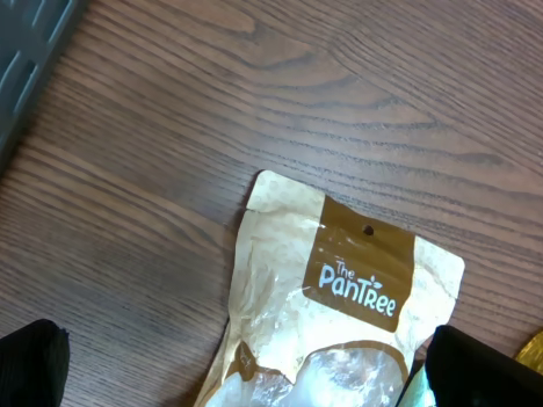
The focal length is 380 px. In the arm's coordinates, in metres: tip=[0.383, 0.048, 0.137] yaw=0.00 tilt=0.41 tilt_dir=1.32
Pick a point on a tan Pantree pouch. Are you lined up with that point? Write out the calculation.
Tan Pantree pouch: at (346, 284)
Spot straight below the gripper: (216, 249)
Gap right in the picture ~ 0.073 m
Gap up in the picture ~ -0.015 m
Picture right, in the arm's axes = (cos(yaw), sin(yaw)) = (cos(0.00), sin(0.00)) = (1.000, 0.000)
Picture up, in the arm's axes = (-sin(yaw), cos(yaw)) = (0.000, 1.000)
Move = gap right * picture right + gap up * picture up = 0.073 * (1.000, 0.000) + (-0.015) * (0.000, 1.000) = (0.073, -0.015) m
Goal = tip + move = (0.383, 0.048) + (0.073, -0.015) = (0.456, 0.033) m
Length of the move = sqrt(0.073**2 + (-0.015)**2) = 0.075 m
Lined up (within 0.02 m)? 0.075 >= 0.02, so no
